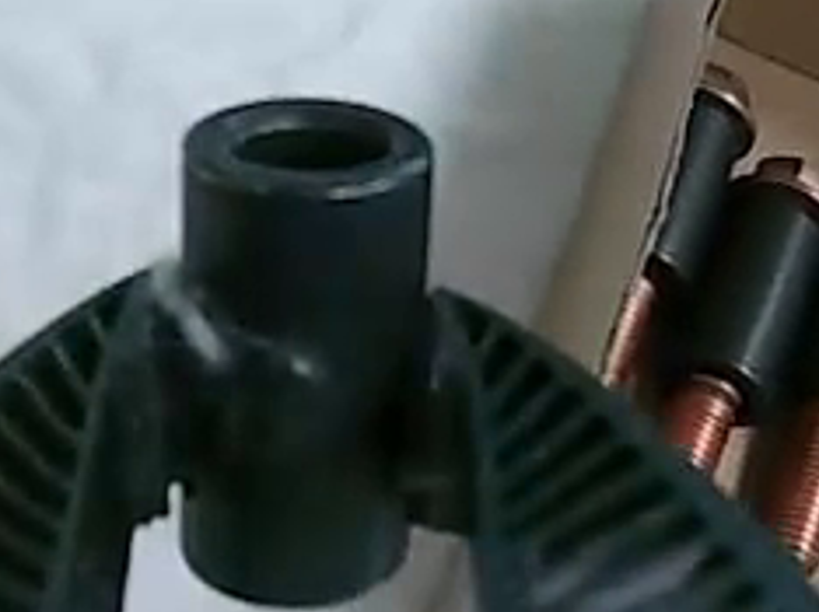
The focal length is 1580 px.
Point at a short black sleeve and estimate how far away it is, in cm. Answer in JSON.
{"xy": [295, 501], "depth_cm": 12.8}
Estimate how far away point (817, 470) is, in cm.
22.9
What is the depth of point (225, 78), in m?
0.253
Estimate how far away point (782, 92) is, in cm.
28.0
